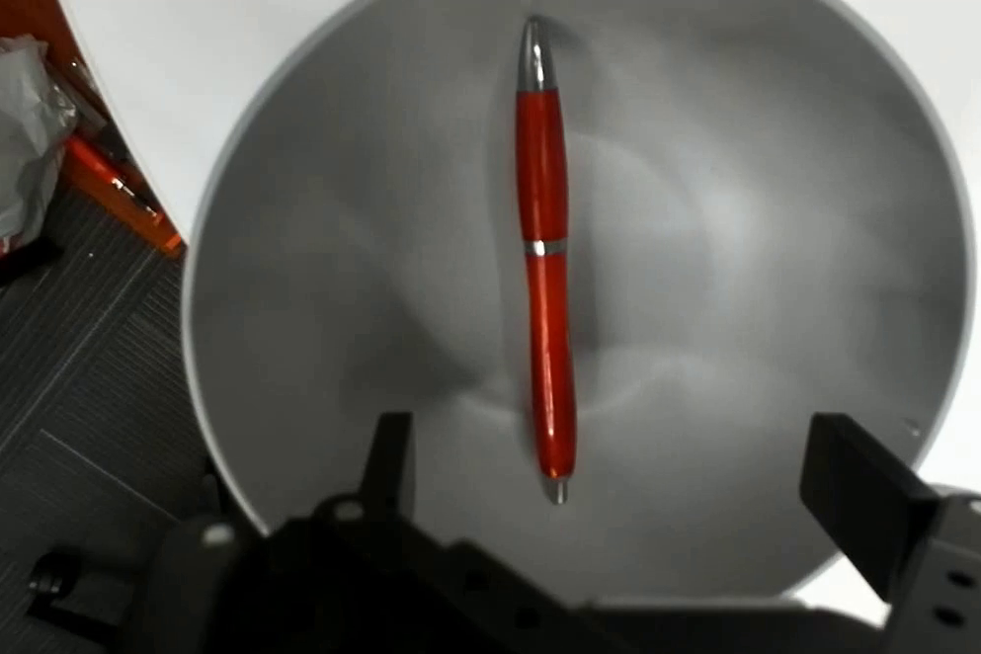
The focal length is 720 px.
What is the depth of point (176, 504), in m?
1.11
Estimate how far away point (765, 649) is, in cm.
8.8
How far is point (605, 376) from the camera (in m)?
0.23
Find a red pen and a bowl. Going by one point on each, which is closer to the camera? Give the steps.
Red pen: pixel (541, 144), depth ≈ 18.7 cm
Bowl: pixel (770, 250), depth ≈ 20.8 cm
Compare the depths: 18.7 < 20.8
Closer to the camera: red pen
